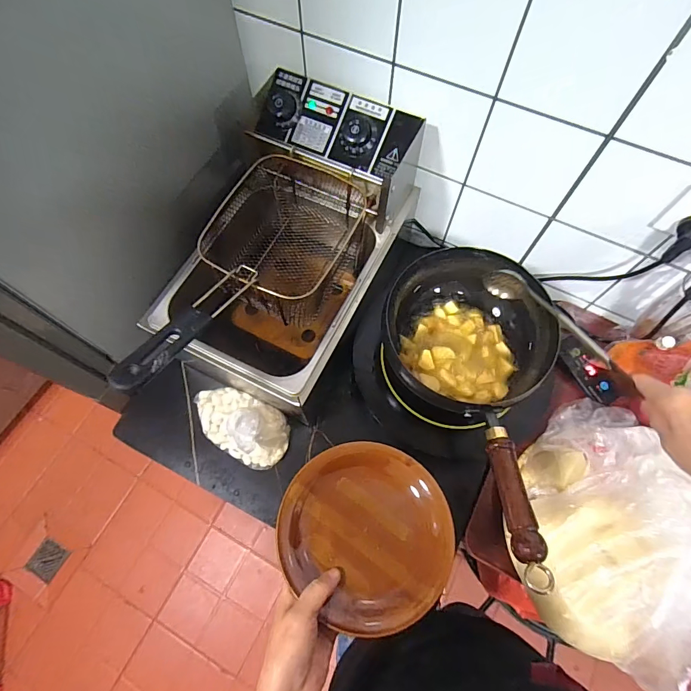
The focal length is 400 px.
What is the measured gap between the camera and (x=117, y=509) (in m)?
1.339

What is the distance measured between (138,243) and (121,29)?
287 mm

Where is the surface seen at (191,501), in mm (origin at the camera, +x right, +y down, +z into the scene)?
(-545, 554, 1404)

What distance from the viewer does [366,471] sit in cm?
47.0

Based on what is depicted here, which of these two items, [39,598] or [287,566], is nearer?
[287,566]

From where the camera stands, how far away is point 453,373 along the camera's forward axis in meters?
0.596

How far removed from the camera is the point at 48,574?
126.1 centimetres

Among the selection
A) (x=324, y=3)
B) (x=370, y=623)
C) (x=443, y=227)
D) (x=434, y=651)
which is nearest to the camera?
(x=370, y=623)

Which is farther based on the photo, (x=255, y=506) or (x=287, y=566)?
(x=255, y=506)

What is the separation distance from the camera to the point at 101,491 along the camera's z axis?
138.4cm

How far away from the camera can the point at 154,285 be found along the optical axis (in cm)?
69.1

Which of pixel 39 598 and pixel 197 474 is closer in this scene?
pixel 197 474

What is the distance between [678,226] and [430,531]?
52.3cm

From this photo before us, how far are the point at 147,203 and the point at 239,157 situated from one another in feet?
0.610

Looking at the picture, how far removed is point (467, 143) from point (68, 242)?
60.6cm

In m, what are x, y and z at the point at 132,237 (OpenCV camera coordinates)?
(-0.344, -0.174, 0.638)

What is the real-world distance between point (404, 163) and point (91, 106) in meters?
0.452

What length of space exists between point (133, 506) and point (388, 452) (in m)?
1.253

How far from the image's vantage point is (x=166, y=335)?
43.1cm

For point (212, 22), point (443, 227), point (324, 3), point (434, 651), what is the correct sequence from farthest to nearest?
point (443, 227) → point (212, 22) → point (324, 3) → point (434, 651)

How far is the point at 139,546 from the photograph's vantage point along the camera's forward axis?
52.63 inches

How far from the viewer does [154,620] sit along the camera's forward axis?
1.210m

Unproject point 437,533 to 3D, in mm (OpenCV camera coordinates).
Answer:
(101, 207, 434)
